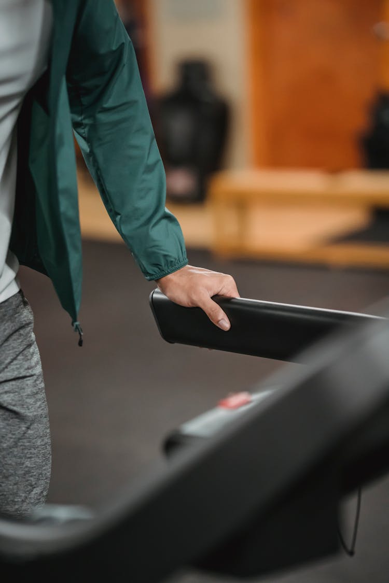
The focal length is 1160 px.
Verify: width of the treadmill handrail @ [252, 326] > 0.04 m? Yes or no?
Yes
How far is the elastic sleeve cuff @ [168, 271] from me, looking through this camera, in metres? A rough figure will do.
Approximately 1.6 m
